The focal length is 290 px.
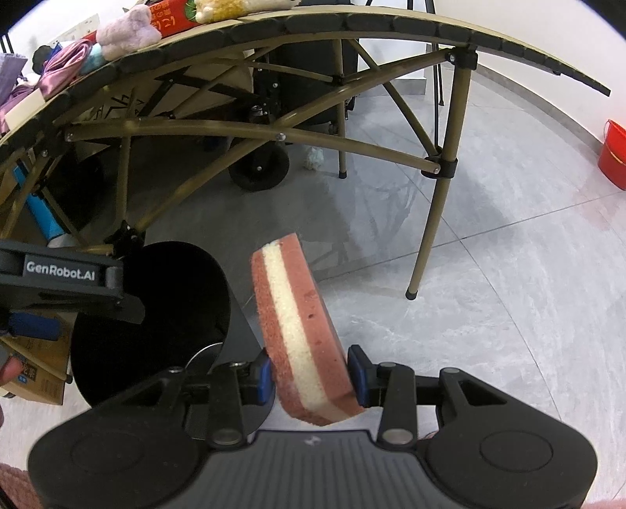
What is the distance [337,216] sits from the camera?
71.2 cm

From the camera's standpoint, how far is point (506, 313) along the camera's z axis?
52.9cm

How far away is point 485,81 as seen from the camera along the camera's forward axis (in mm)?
1531

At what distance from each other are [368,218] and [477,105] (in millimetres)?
1192

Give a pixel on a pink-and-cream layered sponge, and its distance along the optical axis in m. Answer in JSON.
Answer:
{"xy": [301, 329], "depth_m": 0.124}

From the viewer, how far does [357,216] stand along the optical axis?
0.709 m

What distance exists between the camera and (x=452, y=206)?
71.4 cm

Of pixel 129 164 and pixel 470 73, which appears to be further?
pixel 129 164

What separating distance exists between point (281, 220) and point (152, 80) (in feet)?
1.649

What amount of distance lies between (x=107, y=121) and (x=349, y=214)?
602 mm

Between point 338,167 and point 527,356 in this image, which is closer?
point 527,356

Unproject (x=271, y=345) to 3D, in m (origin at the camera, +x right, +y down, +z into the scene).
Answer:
(-0.018, 0.027, 0.123)

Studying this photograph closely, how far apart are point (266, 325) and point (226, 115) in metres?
1.200

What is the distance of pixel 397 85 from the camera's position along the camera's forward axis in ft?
3.845

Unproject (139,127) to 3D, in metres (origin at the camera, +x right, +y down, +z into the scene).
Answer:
(-0.144, -0.127, 0.183)

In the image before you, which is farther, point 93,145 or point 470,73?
point 93,145

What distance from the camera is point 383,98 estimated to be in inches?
46.13

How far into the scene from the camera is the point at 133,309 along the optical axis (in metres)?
0.168
